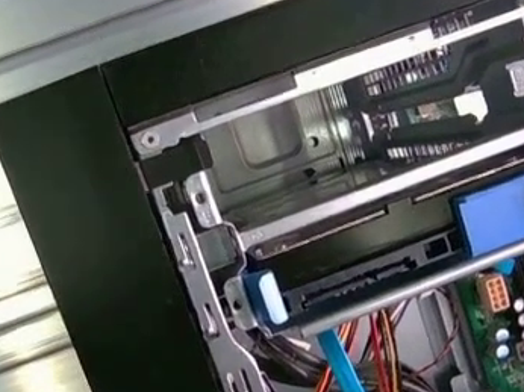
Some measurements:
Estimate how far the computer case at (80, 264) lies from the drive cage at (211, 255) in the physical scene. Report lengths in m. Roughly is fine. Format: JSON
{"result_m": 0.05}
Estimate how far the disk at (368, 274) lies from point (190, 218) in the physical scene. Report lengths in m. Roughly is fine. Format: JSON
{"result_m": 0.06}
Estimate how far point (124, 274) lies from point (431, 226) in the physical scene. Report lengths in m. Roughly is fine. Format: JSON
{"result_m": 0.10}
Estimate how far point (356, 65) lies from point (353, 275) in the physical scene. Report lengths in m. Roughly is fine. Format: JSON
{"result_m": 0.07}
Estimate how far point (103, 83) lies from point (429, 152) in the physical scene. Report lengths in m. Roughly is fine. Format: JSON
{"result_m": 0.17}
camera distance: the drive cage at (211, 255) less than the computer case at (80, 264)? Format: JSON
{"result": false}
